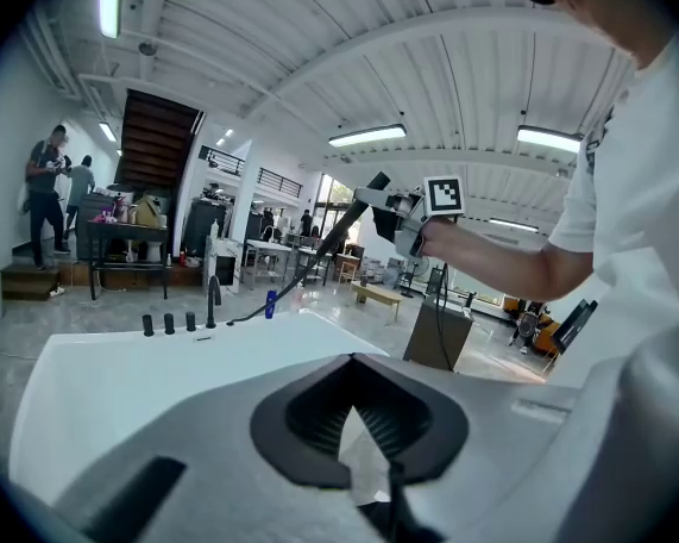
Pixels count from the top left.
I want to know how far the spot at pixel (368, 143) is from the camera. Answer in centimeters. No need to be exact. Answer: ~271 centimeters
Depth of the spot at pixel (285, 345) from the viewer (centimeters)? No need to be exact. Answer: ~89 centimeters
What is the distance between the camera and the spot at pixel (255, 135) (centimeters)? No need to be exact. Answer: ~243 centimeters
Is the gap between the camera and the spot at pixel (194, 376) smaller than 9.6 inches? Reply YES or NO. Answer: NO
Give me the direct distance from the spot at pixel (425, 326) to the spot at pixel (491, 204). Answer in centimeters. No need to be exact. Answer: ~386 centimeters
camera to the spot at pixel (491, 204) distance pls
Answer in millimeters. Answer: ~3267 millimeters
